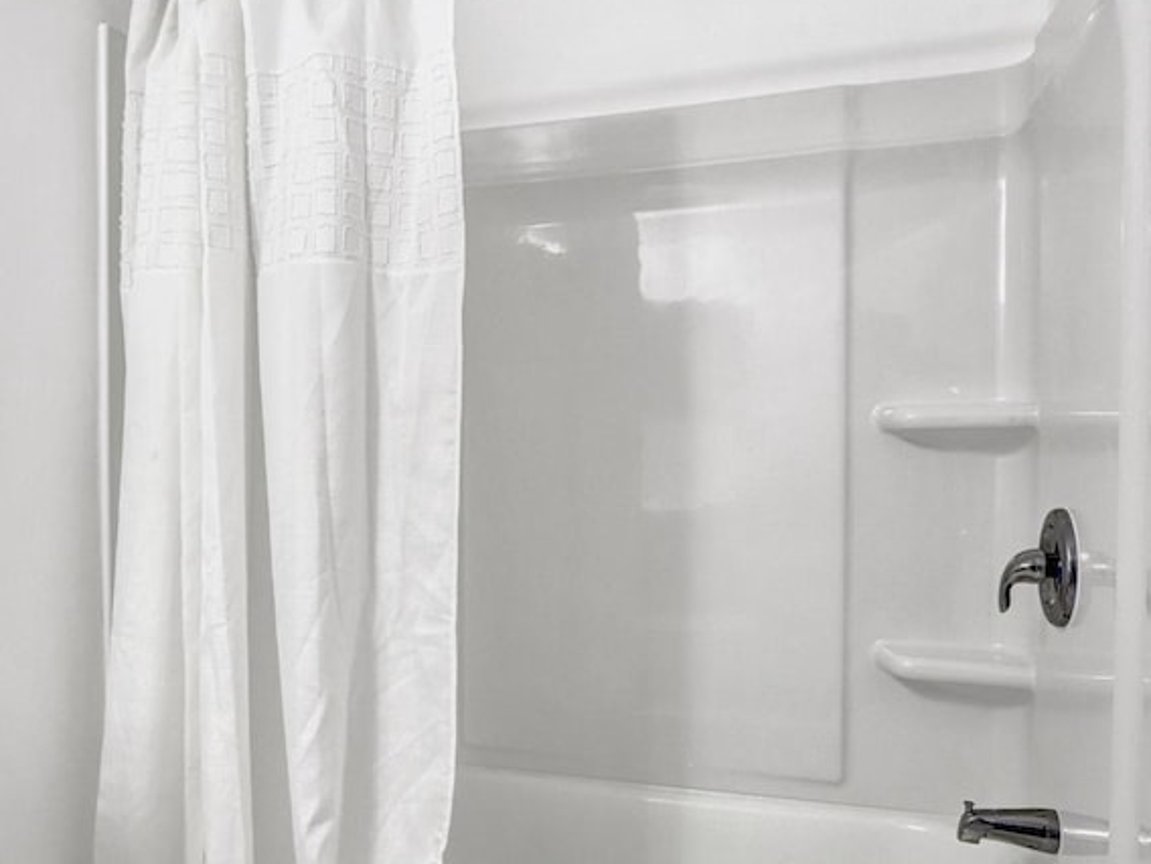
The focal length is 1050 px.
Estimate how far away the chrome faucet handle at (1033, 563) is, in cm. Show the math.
Edges: (1057, 507), (1056, 629)
Actual size ≈ 19.0 cm
Size in pixels = √((1057 - 1056)² + (629 - 507)²) = 122 px
Depth = focal length × actual size / size in pixels = 1050 × 19.0 / 122 = 163.5 cm
